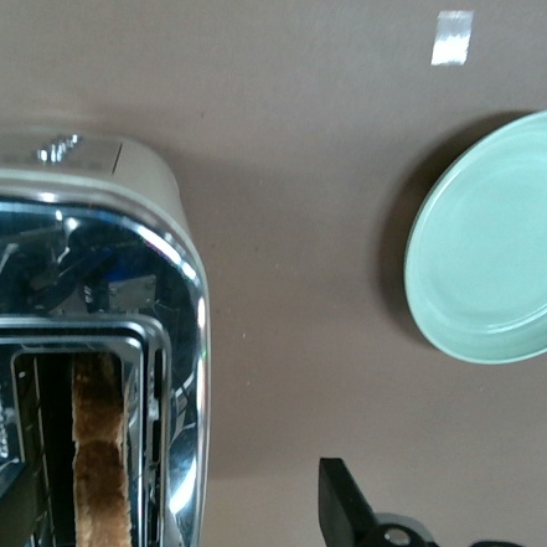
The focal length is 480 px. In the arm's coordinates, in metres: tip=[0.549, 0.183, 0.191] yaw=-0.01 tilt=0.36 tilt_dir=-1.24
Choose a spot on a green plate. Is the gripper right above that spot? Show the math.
Green plate: pixel (505, 259)
Going straight down, the gripper lands at: (176, 435)
Offset right in the picture ≈ 0.271 m
Offset up in the picture ≈ -0.015 m (measured parallel to the ground, though from here the point appears above the landing spot)
Picture right, in the arm's axes = (cos(yaw), sin(yaw)) = (cos(-0.01), sin(-0.01)) = (1.000, -0.010)
Picture up, in the arm's axes = (-sin(yaw), cos(yaw)) = (0.010, 1.000)
Move = offset right · picture right + offset up · picture up = 0.271 · (1.000, -0.010) + (-0.015) · (0.010, 1.000) = (0.271, -0.018) m
Target = tip + move = (0.549, 0.183) + (0.271, -0.018) = (0.820, 0.165) m
Length of the move = √(0.271² + (-0.018)²) = 0.272 m
Lined up (within 0.02 m)? 0.272 ≥ 0.02, so no
